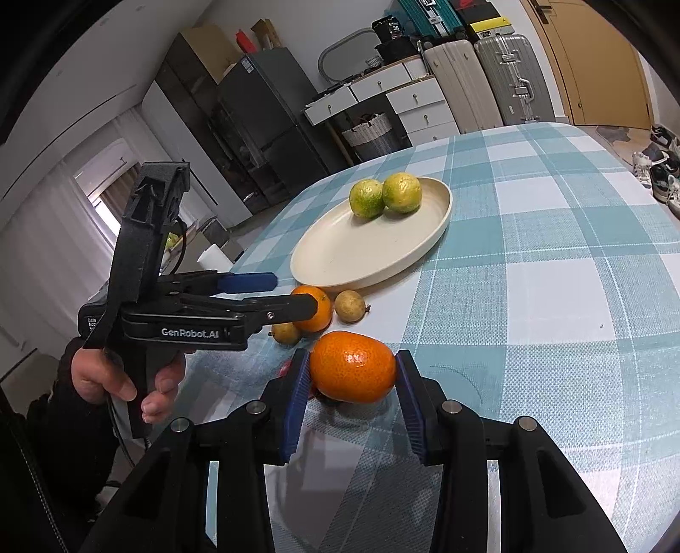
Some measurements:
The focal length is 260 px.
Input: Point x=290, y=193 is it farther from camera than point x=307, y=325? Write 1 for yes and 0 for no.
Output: 1
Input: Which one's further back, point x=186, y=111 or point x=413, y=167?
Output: Point x=186, y=111
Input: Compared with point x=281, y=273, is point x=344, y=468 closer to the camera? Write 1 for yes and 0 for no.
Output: 1
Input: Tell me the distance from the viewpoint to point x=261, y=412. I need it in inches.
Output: Approximately 3 inches
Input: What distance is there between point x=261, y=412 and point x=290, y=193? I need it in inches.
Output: Approximately 111 inches
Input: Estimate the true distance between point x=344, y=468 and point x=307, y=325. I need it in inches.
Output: Approximately 5 inches
